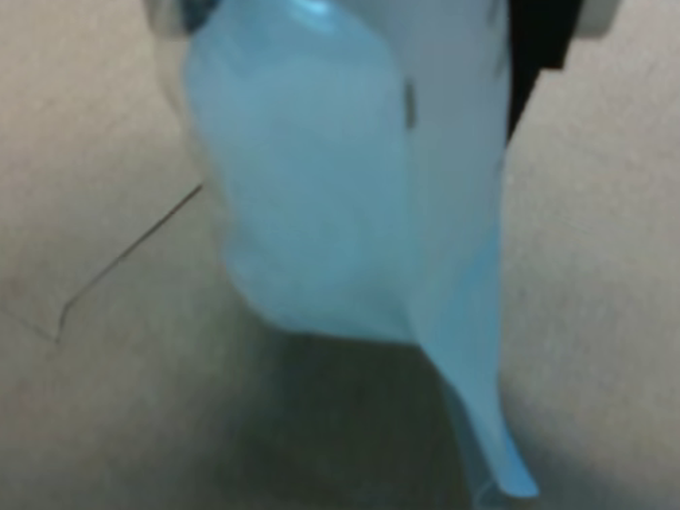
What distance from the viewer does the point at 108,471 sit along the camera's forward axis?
10.9 cm

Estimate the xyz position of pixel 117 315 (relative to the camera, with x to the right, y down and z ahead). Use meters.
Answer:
(-0.033, 0.009, 0.124)

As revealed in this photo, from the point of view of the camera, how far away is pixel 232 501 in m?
0.107

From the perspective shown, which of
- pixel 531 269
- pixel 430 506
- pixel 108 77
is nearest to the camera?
pixel 430 506

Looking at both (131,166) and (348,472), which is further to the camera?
(131,166)

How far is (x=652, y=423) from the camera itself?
114 millimetres

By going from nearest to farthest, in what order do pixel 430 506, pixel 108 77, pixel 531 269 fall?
pixel 430 506, pixel 531 269, pixel 108 77

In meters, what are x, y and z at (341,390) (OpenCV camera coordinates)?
(0.000, 0.019, 0.117)

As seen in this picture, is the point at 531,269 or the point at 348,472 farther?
the point at 531,269

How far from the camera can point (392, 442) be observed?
0.366 feet

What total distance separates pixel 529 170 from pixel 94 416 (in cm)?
8.2

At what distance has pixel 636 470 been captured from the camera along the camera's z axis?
4.33 inches

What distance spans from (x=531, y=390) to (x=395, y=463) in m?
0.023

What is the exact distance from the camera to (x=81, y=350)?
121mm

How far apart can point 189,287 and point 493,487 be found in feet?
0.177

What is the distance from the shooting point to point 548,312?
12.5cm

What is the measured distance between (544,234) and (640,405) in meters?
0.032

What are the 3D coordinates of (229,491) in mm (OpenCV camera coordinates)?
(-14, 31, 107)

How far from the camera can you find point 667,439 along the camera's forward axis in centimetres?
11.3

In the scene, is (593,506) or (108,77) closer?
(593,506)

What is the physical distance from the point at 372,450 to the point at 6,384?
0.052m

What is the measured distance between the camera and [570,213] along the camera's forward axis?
5.44 inches

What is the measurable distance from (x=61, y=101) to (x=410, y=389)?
8.6 cm
